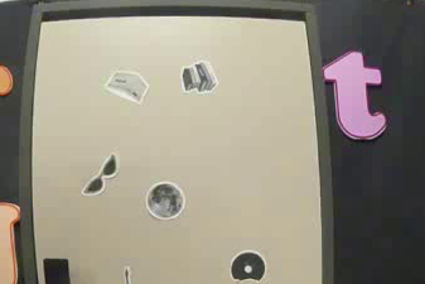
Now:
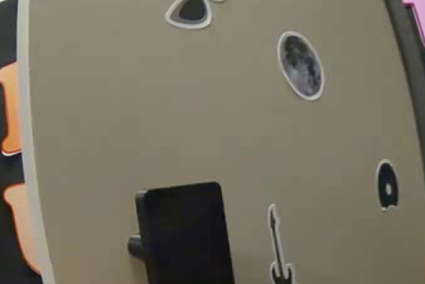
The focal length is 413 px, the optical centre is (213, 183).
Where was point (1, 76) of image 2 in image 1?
out of view
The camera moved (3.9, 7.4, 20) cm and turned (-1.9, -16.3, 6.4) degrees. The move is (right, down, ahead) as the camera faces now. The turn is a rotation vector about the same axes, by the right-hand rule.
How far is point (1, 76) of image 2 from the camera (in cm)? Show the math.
Same point in image 1: out of view, so can't triangulate
Depth by eye ≈ 99.2 cm
